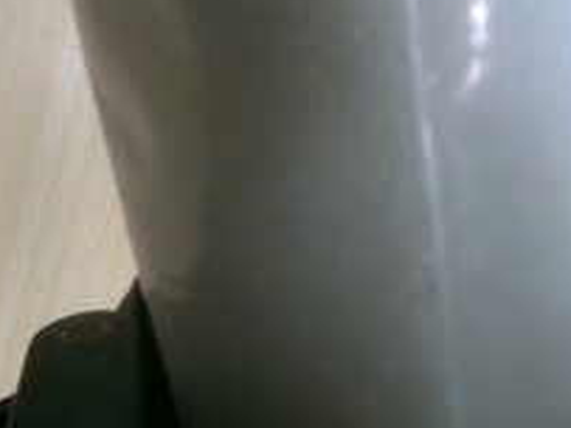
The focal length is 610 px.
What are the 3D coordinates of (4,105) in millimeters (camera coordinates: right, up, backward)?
(-96, 37, -216)

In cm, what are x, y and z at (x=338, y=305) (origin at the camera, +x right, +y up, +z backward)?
(0.6, -1.0, -6.4)

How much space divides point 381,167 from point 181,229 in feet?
0.076

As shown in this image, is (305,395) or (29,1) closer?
(305,395)

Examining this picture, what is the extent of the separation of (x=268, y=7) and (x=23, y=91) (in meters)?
0.190

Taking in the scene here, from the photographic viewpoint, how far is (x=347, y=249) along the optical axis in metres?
0.063

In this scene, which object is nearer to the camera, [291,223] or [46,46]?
[291,223]

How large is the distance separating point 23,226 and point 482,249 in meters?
0.217

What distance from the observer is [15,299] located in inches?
9.94

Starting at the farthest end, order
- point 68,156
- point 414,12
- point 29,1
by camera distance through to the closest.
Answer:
point 68,156 → point 29,1 → point 414,12

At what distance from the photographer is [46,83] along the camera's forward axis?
0.756 feet

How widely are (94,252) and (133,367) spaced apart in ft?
0.749

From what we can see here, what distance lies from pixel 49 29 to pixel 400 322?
201mm

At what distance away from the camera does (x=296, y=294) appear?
65 millimetres

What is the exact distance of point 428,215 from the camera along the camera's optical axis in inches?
2.39

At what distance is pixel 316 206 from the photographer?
0.203ft

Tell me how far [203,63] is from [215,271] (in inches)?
0.88

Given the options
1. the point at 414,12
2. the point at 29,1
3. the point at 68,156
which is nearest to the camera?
the point at 414,12

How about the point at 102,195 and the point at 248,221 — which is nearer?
the point at 248,221

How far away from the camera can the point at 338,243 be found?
0.062m

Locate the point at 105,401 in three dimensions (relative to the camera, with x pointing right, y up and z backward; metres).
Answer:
(-0.019, -0.020, -0.067)

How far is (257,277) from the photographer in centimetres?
6.6

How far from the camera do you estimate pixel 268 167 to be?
0.062m
